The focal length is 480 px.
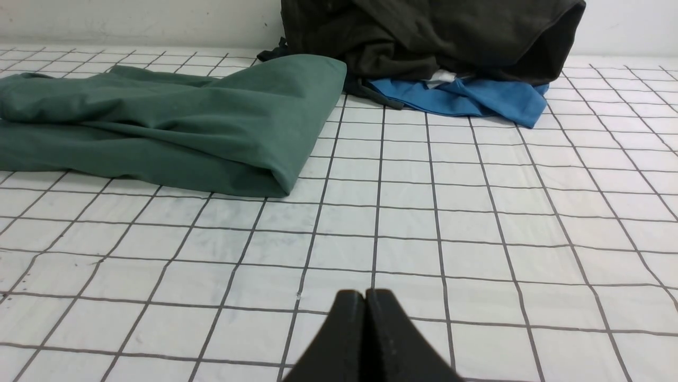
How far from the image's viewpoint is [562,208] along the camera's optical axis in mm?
411

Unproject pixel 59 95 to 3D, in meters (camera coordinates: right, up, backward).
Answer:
(-0.276, 0.099, -0.459)

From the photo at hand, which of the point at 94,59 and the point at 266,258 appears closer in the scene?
the point at 266,258

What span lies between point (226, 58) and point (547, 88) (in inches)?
17.35

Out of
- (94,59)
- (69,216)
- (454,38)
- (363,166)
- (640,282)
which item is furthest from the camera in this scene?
(94,59)

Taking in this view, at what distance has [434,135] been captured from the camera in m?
0.522

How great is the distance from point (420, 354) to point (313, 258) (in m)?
0.273

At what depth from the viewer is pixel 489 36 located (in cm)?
54.4

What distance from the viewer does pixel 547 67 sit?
0.582 meters

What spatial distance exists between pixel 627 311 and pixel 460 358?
0.125m

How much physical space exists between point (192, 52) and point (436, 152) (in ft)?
1.382

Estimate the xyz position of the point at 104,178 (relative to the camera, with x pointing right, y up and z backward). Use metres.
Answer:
(-0.227, 0.020, -0.447)

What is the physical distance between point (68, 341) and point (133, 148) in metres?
0.193

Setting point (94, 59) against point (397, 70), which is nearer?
point (397, 70)

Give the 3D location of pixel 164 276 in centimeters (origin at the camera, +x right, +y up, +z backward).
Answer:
(-12.9, -5.4, -33.7)

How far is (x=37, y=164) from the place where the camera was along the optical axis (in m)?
0.447

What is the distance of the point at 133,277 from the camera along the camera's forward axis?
337mm

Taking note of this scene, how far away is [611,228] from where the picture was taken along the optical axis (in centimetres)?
39.2

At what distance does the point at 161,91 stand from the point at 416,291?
33.0 cm

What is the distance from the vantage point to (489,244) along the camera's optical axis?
1.215 ft

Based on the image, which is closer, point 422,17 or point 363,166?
point 363,166

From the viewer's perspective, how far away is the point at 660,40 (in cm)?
70.2

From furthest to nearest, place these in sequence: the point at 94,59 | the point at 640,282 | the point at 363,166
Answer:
the point at 94,59
the point at 363,166
the point at 640,282
